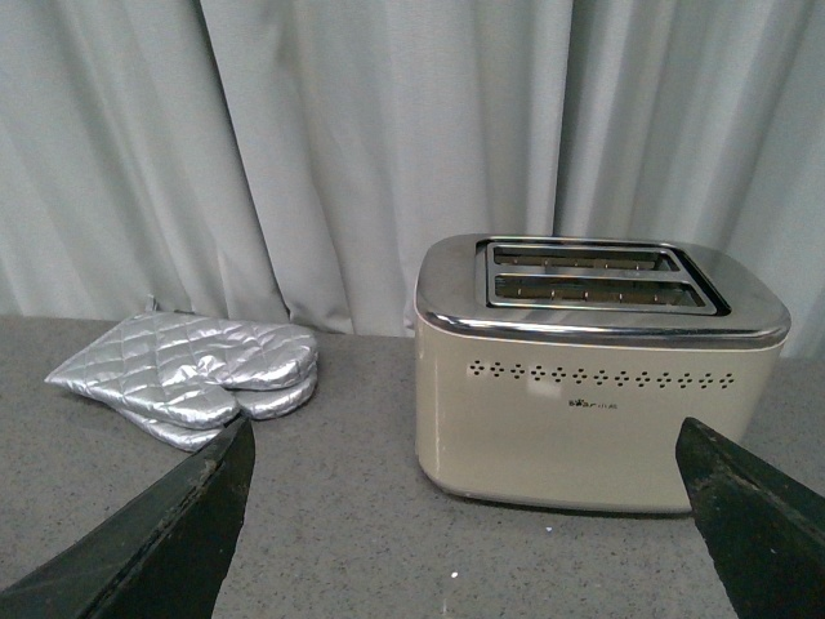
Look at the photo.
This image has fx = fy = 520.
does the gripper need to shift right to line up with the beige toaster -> Yep.
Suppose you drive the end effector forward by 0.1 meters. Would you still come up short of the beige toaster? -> Yep.
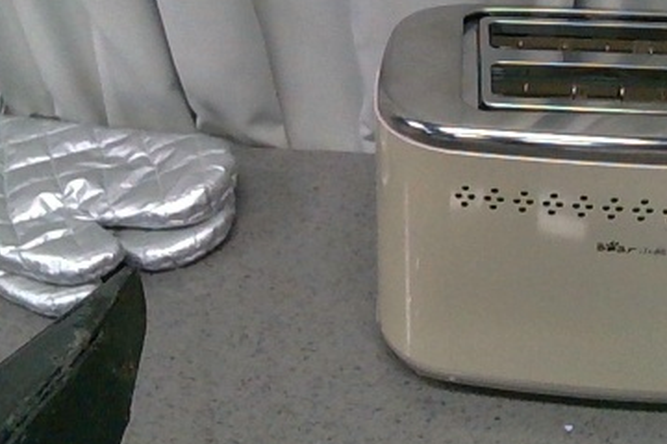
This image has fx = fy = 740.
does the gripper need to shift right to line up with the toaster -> Yep.
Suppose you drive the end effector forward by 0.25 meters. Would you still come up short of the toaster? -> Nope.
